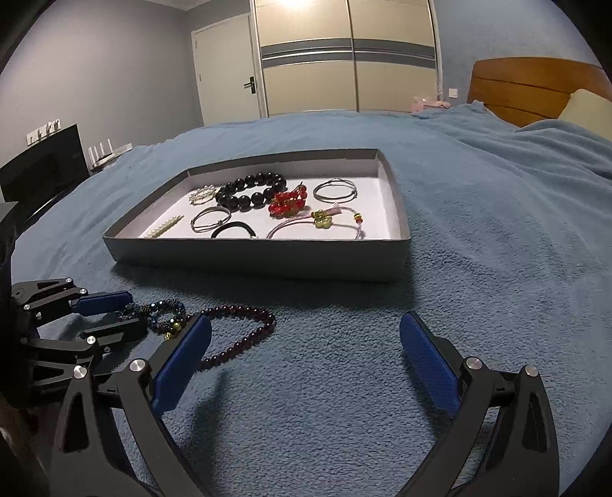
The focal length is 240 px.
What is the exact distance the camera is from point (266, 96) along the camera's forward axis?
1.980 meters

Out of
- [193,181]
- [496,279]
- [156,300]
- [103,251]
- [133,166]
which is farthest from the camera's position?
[133,166]

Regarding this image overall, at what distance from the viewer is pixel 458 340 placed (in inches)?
4.24

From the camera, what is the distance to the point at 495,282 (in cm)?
13.0

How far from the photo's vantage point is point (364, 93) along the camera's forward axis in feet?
6.051

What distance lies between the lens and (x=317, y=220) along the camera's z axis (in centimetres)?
21.2

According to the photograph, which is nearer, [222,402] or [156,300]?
[222,402]

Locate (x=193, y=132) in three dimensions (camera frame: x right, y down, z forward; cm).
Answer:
(-67.0, -73.5, 122.4)

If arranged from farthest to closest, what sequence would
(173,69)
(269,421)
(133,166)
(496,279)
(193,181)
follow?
(173,69) → (133,166) → (193,181) → (496,279) → (269,421)

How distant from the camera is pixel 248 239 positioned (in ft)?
0.477

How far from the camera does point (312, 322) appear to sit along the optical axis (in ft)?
0.454

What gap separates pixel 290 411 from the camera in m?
0.096

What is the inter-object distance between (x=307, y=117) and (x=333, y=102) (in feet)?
3.958

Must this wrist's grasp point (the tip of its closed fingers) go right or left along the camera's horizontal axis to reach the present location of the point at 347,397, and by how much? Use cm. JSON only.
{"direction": "right", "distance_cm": 2.2}

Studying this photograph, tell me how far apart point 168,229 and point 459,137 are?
0.778 meters

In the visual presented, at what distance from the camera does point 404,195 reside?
0.231 m

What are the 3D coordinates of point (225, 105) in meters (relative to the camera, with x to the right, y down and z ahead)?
(-1.008, -1.929, 2.584)

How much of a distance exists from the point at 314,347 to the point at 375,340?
0.034m

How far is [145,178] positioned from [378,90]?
2.217m

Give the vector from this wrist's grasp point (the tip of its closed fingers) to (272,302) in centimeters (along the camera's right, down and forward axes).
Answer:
(-2.0, -0.2, 2.5)

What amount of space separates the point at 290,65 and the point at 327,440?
2.515 m

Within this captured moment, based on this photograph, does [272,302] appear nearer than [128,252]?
Yes

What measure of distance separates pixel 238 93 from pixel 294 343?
10.614 feet

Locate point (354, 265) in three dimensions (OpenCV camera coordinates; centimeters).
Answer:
(3.3, 1.0, 14.5)

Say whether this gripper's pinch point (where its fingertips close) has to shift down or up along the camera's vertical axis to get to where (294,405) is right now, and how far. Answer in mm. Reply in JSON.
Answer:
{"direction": "down", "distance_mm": 40}

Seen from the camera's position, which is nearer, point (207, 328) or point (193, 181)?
point (207, 328)

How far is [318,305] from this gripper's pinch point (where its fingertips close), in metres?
0.021
